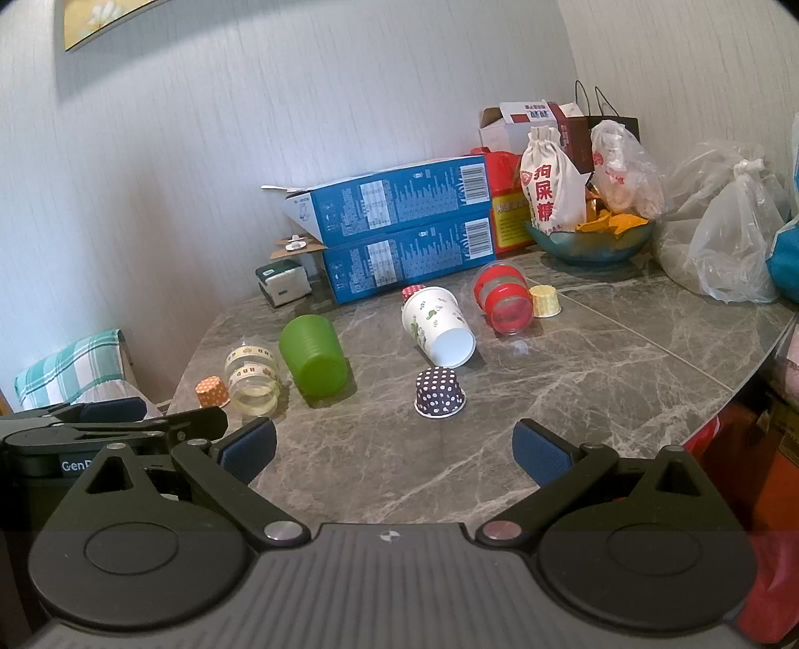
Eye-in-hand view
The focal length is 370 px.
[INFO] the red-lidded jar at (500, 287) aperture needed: 63 mm
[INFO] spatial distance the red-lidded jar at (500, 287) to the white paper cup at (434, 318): 96 mm
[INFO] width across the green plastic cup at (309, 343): 61 mm
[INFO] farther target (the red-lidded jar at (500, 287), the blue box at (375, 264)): the blue box
